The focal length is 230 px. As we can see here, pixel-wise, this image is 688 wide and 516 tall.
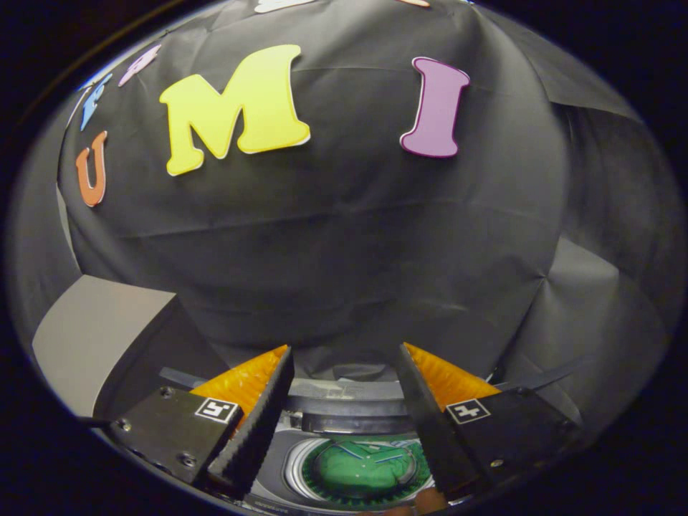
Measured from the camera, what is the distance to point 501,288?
0.559 m

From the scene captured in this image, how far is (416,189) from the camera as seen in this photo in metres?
0.505

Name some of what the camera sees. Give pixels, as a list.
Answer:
- grey top-loading washing machine [344, 401]

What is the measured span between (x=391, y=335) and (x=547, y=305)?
0.554 metres

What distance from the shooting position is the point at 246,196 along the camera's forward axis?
0.486 metres

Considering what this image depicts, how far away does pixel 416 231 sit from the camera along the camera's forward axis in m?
0.571

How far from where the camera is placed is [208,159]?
41.6 centimetres

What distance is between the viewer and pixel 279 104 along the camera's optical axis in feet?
1.149

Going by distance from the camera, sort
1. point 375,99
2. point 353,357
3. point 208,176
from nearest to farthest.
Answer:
point 375,99 < point 208,176 < point 353,357

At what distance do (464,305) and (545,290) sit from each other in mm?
274

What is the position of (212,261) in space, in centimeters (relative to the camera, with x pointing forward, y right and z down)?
(59.4, -37.3, 0.7)

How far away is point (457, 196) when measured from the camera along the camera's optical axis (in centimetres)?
51.0

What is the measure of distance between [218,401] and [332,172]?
1.592ft

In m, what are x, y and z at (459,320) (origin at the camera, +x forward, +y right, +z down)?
(0.690, 0.386, 0.237)

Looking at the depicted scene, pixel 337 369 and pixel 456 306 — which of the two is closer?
pixel 456 306

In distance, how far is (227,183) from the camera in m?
0.461

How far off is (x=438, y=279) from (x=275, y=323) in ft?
1.838

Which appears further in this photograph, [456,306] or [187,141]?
[456,306]
